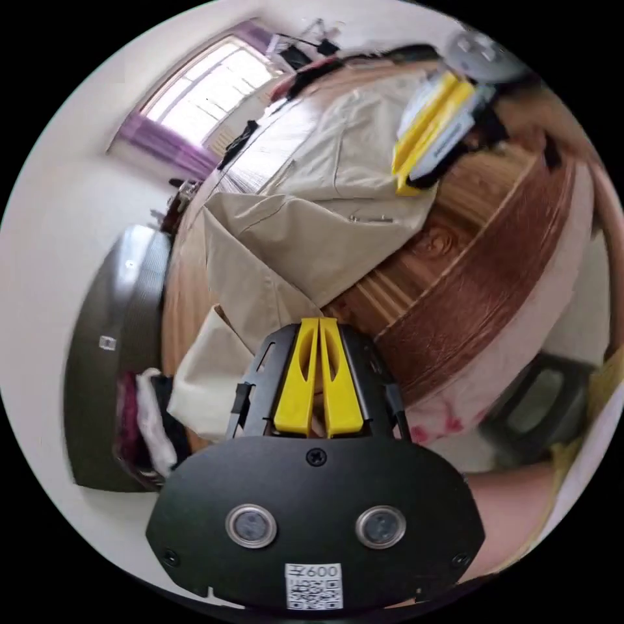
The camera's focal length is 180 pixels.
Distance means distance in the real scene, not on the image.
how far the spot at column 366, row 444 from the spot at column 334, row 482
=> About 1.6 centimeters apart.
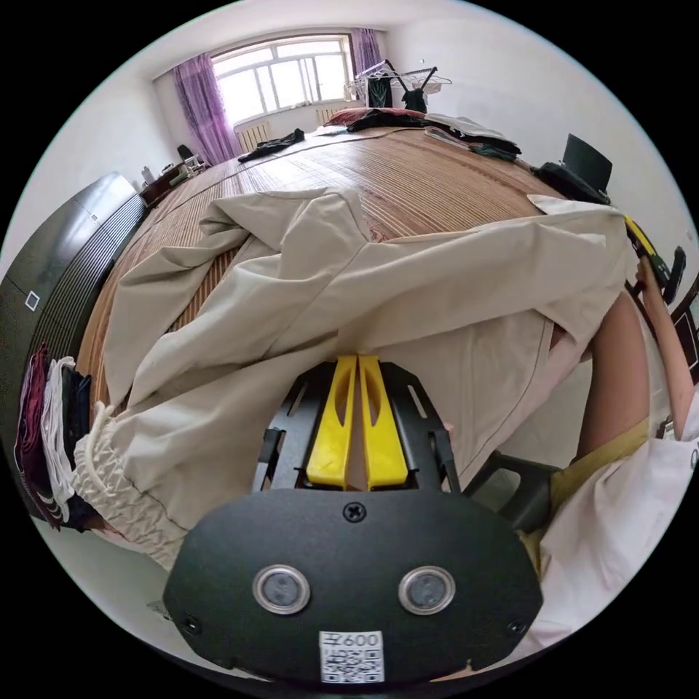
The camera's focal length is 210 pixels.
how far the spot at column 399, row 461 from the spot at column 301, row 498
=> About 3.5 centimeters apart.
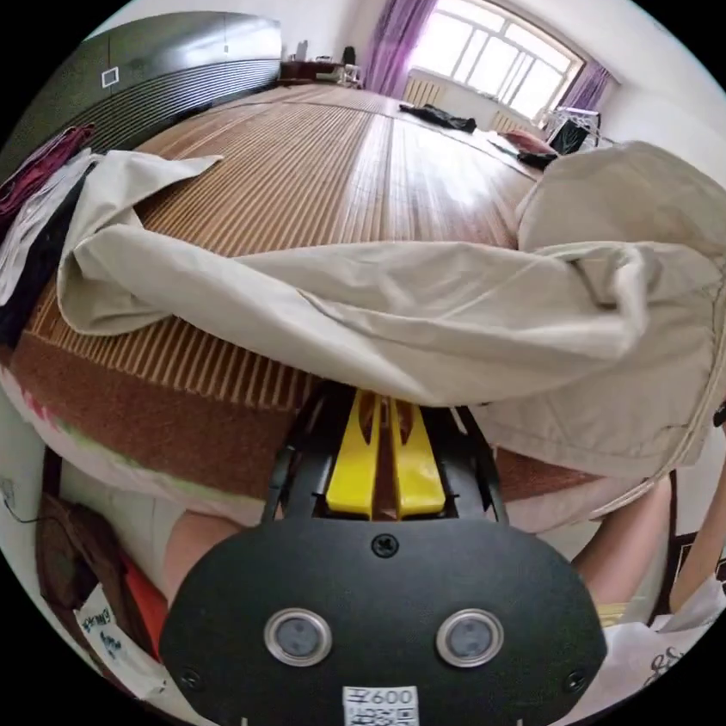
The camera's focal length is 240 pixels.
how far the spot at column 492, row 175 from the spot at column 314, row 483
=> About 98.2 centimeters apart.
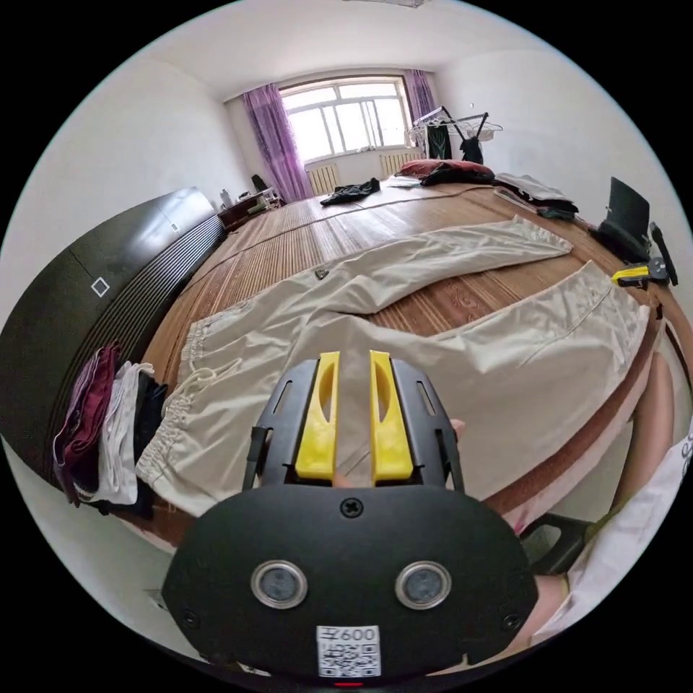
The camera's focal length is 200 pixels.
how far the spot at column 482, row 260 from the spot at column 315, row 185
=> About 489.4 centimeters apart.
